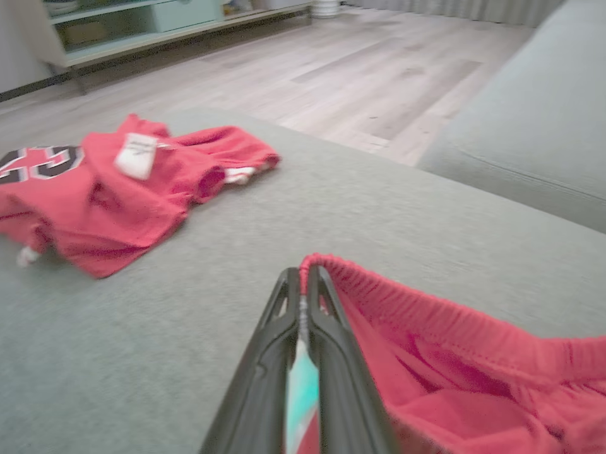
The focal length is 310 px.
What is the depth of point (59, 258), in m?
0.225
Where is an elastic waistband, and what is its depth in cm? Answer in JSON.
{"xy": [546, 361], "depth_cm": 13.9}
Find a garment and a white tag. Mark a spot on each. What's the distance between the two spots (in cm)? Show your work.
Garment: pixel (55, 197), depth ≈ 20.2 cm
White tag: pixel (137, 155), depth ≈ 24.5 cm
Offset in the image plane ≈ 5.2 cm
Depth offset = 24.5 − 20.2 = 4.3 cm
Total distance = √(offset in the image plane² + depth offset²) = √(5.2² + 4.3²) = 6.7 cm
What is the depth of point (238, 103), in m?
1.412
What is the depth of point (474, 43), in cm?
203.8
